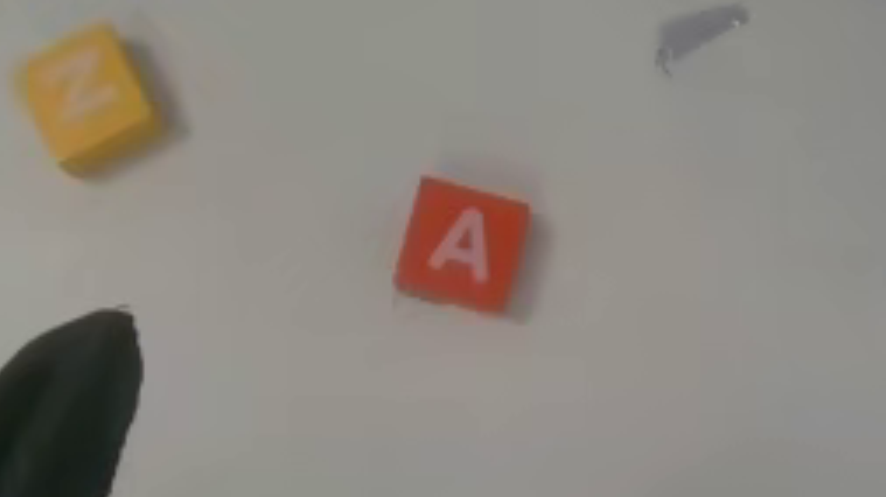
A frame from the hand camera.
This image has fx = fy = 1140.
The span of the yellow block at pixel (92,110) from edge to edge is 3 cm.
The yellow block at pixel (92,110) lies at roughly 30 cm from the camera.
